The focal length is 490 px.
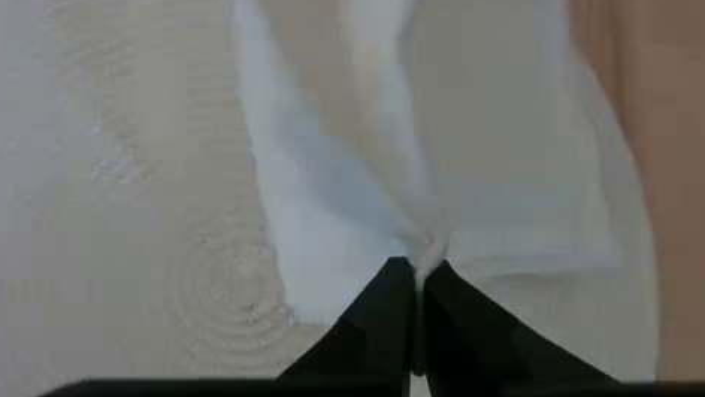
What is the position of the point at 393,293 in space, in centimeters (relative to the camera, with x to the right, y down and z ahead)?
(0.7, 1.7, 8.5)

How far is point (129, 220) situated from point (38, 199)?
35 mm

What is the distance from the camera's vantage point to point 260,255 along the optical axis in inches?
7.92

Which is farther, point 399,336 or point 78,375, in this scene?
point 78,375

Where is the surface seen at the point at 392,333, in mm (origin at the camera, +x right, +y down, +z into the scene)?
(6, 19, 70)

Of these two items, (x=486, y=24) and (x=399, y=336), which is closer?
(x=399, y=336)

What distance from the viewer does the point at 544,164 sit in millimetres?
217

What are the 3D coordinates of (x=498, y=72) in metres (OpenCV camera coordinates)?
(0.067, -0.058, 0.219)

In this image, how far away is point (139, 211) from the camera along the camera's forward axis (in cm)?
19.7

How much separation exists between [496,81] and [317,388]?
20.7 cm

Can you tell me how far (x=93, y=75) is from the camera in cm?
19.7

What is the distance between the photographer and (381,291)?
0.086 metres

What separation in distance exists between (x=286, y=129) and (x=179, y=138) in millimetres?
43

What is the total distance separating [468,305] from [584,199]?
165 mm

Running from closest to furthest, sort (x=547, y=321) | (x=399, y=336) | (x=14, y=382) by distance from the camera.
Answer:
(x=399, y=336)
(x=14, y=382)
(x=547, y=321)

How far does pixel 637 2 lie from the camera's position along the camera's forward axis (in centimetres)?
23.3

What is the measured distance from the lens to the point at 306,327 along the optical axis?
7.95 inches

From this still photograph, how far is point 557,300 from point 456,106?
99 millimetres

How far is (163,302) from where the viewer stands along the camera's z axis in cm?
19.6

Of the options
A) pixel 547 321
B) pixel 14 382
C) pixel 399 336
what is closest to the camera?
pixel 399 336

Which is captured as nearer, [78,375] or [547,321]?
[78,375]

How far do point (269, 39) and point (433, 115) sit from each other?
78 mm

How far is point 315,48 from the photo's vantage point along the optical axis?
207 millimetres
